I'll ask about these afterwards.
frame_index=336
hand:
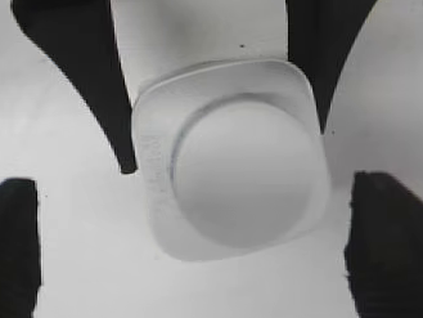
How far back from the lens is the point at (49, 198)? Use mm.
About 290 mm from the camera.
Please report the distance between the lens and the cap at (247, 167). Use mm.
It's roughly 172 mm from the lens.
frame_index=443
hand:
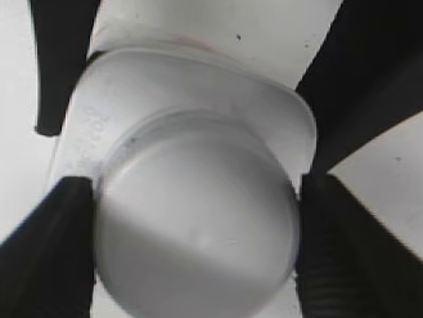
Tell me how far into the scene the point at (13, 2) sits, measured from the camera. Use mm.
219 mm from the camera.
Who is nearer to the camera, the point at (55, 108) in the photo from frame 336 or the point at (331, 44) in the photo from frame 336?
It looks like the point at (331, 44) in the photo from frame 336 is nearer.
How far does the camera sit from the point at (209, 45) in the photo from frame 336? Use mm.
Depth: 286 mm.
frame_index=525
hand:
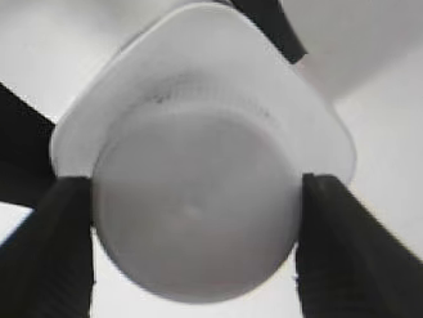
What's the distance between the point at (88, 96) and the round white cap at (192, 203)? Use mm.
Roughly 41 mm in a straight line.
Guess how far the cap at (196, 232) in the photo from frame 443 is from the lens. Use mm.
Around 119 mm.
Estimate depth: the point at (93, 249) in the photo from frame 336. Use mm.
About 294 mm from the camera.
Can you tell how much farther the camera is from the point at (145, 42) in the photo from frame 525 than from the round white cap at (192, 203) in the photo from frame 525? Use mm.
21 mm, approximately.
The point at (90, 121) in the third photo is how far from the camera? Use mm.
144 mm from the camera.
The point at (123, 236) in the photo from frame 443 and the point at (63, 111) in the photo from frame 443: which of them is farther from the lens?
The point at (63, 111) in the photo from frame 443 is further away.
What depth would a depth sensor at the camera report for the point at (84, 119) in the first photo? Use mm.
Close to 287 mm.
